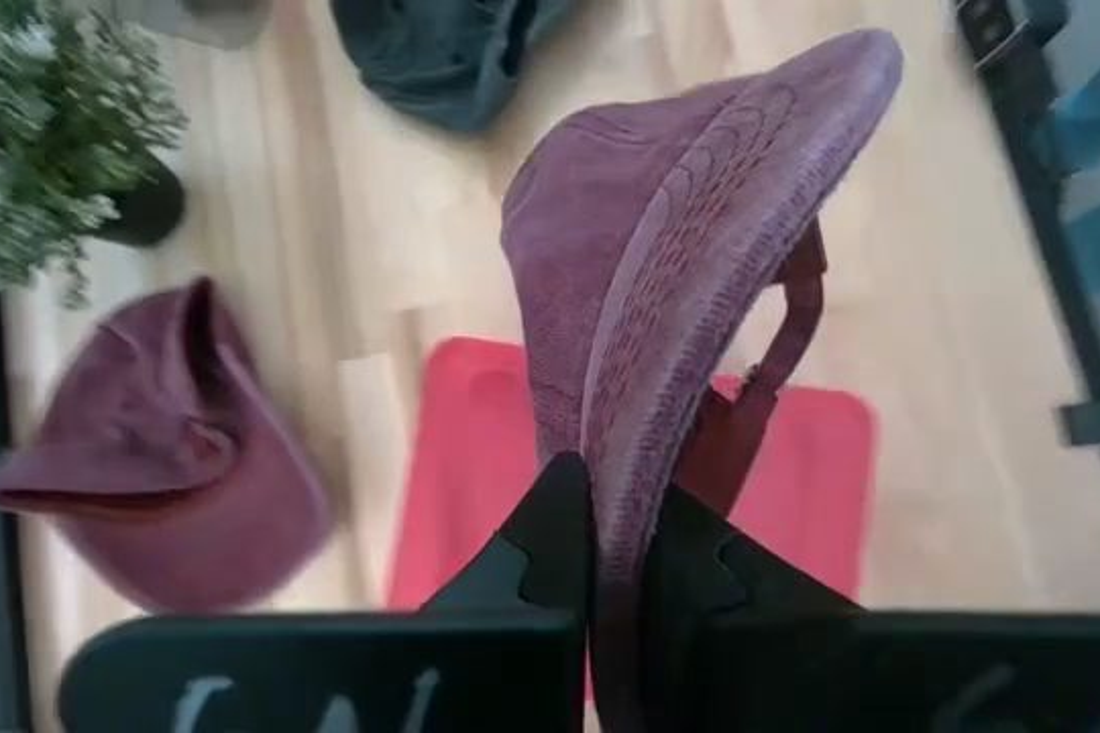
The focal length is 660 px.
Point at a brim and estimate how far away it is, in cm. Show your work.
Pixel: (200, 560)
Edge pixels: (128, 597), (289, 433)
Size in the image = sqrt((289 - 128)**2 + (597 - 433)**2) = 230 px
True size ~ 14.4 cm
Distance = focal length * true size / size in the image = 660 * 14.4 / 230 = 41.3 cm
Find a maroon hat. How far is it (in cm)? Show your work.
Pixel: (163, 469)
Edge pixels: (70, 369), (314, 548)
Size in the image = sqrt((314 - 70)**2 + (548 - 369)**2) = 303 px
True size ~ 22.0 cm
Distance = focal length * true size / size in the image = 660 * 22.0 / 303 = 47.9 cm
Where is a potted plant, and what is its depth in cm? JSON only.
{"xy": [33, 115], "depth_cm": 32.8}
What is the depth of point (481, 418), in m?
0.452
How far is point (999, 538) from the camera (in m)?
0.412
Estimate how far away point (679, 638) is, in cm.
6.6
